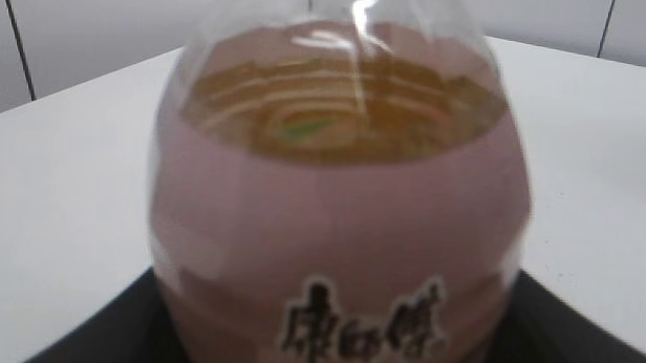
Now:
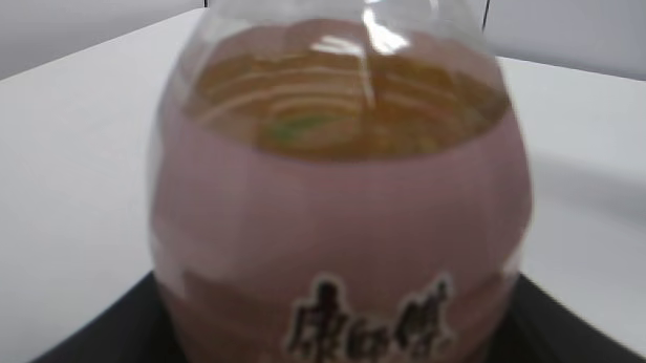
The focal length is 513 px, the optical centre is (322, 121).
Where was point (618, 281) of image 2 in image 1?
out of view
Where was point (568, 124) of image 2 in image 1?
out of view
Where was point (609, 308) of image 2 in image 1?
out of view
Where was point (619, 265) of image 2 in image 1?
out of view
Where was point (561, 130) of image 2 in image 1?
out of view
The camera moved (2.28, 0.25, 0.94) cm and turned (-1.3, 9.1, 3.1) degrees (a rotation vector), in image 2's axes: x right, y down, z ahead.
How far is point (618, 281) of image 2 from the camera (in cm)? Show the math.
In image 1: out of view, so can't triangulate
Depth ~ 25.8 cm
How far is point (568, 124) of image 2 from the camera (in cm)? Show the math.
In image 1: out of view, so can't triangulate
Depth ~ 40.9 cm
